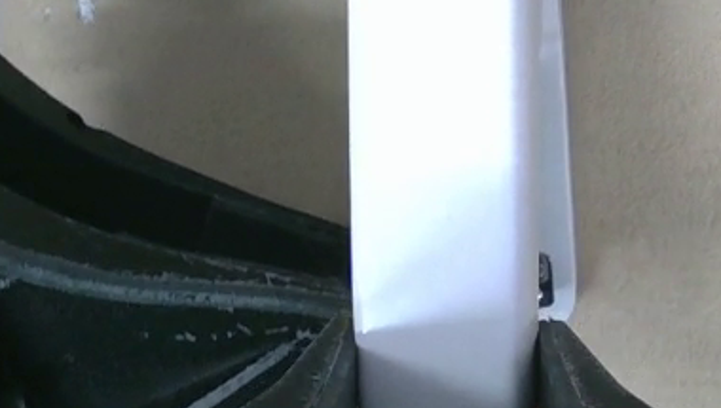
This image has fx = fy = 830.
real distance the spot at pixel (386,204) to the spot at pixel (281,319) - 0.036 metres
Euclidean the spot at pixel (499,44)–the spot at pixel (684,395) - 0.107 metres
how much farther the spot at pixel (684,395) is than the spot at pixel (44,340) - 0.042 metres
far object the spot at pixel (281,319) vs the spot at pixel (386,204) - The spot at pixel (281,319)
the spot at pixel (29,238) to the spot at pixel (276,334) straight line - 0.044 metres
